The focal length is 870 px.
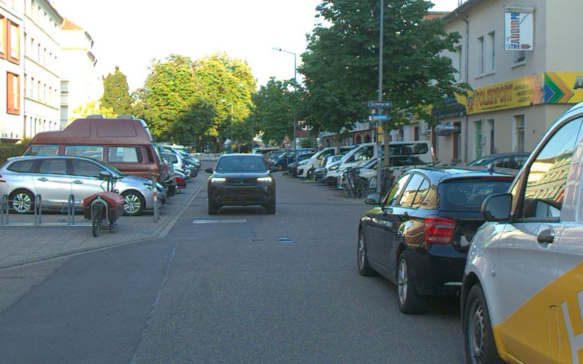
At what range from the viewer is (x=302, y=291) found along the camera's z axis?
32.8 feet

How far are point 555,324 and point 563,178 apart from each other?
0.80 m

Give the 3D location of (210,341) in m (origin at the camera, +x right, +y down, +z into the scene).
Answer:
(-0.68, 1.29, 7.40)

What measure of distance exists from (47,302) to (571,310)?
6.29 meters

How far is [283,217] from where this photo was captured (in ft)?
69.3

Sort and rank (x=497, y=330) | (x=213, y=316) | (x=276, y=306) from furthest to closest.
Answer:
1. (x=276, y=306)
2. (x=213, y=316)
3. (x=497, y=330)

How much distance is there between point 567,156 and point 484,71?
3373 centimetres

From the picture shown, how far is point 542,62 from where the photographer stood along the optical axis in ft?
101

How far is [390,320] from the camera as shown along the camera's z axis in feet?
27.2

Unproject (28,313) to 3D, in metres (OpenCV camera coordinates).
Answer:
(-2.67, 1.27, 8.78)

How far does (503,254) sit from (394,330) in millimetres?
2308

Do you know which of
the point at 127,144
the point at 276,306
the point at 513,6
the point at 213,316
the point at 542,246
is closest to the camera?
the point at 542,246

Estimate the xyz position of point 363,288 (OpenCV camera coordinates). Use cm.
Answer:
(84, 118, 1019)

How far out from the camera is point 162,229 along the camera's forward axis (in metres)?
18.0

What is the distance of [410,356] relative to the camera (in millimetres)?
7262

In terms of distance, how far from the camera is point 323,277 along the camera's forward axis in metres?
11.2

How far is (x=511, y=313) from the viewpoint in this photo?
5.62 m

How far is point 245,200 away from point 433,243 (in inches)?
562

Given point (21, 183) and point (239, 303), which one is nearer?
point (239, 303)

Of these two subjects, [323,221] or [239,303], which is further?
[323,221]

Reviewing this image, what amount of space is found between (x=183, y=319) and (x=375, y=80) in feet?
86.0

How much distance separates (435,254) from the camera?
27.0 feet

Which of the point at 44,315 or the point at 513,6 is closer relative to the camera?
the point at 44,315
